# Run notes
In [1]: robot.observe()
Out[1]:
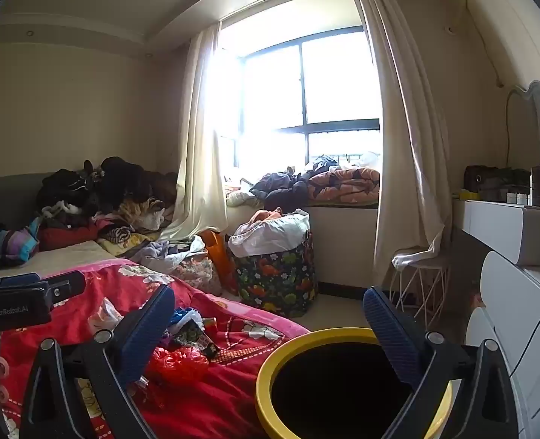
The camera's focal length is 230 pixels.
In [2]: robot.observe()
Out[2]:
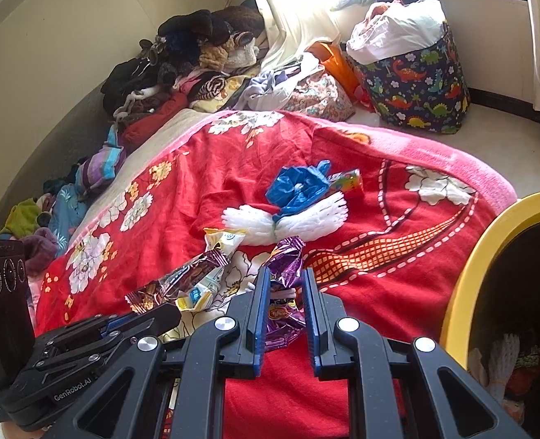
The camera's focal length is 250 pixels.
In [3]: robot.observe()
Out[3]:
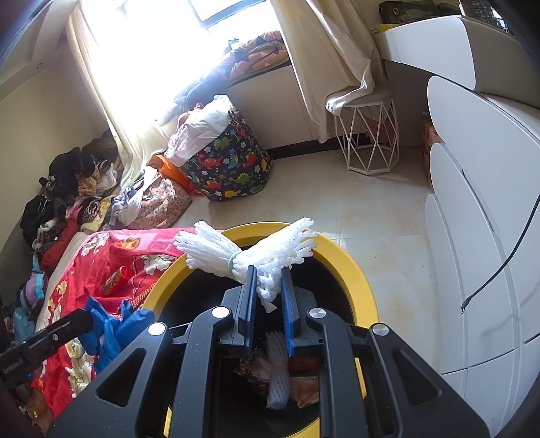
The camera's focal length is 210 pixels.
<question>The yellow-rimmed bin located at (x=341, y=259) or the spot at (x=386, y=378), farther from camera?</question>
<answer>The yellow-rimmed bin located at (x=341, y=259)</answer>
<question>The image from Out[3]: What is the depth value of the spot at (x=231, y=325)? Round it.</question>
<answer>0.08 meters</answer>
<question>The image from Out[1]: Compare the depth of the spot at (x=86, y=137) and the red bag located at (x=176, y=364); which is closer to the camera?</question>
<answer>The red bag located at (x=176, y=364)</answer>
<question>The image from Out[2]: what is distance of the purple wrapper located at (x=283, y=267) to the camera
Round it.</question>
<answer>0.14 meters</answer>
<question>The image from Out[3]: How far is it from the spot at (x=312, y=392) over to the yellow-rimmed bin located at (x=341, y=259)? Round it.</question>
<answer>0.25 meters</answer>
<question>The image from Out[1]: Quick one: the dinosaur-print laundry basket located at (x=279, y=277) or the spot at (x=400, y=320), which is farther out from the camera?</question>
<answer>The dinosaur-print laundry basket located at (x=279, y=277)</answer>
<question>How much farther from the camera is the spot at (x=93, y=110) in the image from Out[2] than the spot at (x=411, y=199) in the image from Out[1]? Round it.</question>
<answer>0.44 meters</answer>
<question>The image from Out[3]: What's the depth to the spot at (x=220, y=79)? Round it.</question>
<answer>1.12 meters</answer>
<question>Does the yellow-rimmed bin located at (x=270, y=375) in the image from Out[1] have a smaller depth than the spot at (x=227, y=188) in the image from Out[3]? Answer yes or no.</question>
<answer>Yes</answer>
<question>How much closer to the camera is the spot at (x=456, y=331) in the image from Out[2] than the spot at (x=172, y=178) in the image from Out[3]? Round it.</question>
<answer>1.40 meters</answer>
